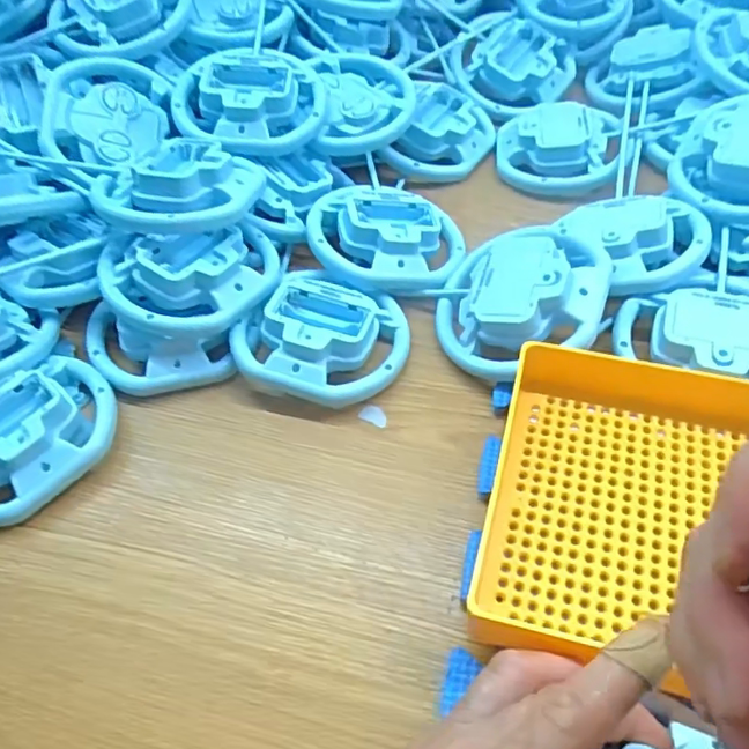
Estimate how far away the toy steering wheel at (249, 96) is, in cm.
47.6
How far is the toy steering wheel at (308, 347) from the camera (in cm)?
39.6
